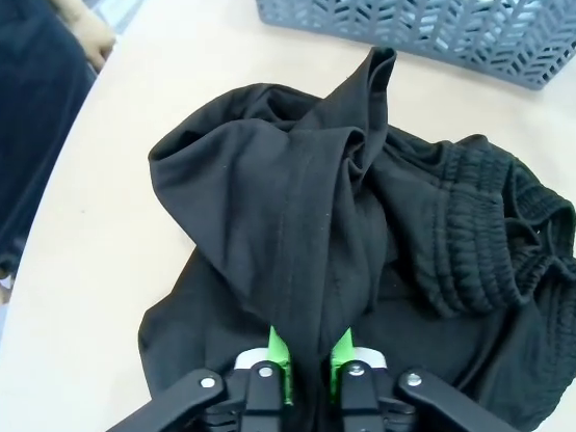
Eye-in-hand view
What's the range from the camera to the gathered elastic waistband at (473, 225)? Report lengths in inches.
6.1 inches

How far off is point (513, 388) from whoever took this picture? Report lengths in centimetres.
15.4 centimetres

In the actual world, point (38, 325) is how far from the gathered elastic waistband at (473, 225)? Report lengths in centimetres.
30.2 centimetres

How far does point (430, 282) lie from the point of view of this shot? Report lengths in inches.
6.2 inches

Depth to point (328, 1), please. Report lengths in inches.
10.3 inches

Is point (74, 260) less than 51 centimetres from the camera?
yes

